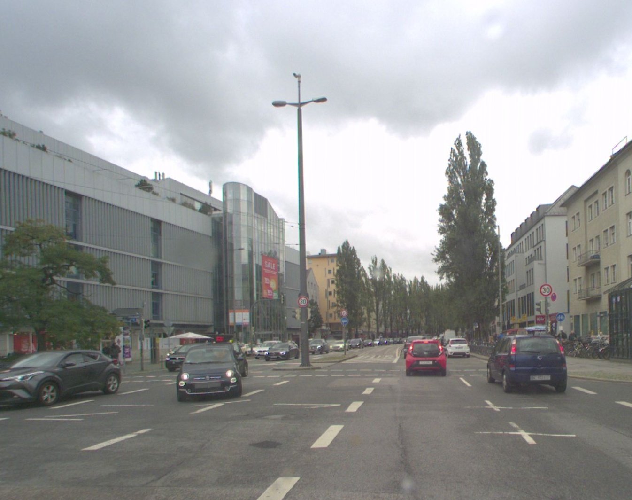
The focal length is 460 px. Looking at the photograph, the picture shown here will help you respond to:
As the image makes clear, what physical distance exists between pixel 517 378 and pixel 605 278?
135 feet

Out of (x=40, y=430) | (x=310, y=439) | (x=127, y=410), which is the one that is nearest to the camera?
(x=310, y=439)

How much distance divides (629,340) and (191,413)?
61.8ft

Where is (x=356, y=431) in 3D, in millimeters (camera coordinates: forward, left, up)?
(7065, -654, -2887)

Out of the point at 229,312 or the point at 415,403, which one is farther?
the point at 229,312

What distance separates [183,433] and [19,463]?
7.15ft

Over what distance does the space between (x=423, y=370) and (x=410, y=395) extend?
626 cm

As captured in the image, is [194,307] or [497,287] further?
[194,307]

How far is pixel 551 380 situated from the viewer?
10.2 metres

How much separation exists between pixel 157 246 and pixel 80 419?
57.9m

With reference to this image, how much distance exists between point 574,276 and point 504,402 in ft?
167

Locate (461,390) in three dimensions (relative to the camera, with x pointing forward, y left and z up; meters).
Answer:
(11.77, -4.06, -3.80)

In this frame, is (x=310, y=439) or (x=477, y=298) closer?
(x=310, y=439)

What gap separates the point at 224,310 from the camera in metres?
76.9

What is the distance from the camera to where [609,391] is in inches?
415

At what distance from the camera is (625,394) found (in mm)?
9712

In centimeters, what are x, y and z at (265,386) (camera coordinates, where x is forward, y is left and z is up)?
(1549, 166, -453)

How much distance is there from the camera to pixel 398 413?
8.45m

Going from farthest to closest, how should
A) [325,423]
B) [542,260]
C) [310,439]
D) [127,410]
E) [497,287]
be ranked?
[542,260] → [497,287] → [127,410] → [325,423] → [310,439]

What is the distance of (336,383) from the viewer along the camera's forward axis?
49.2ft

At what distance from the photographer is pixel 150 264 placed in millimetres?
63425

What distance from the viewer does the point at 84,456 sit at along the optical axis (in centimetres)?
659

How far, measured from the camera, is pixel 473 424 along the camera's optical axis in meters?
7.21
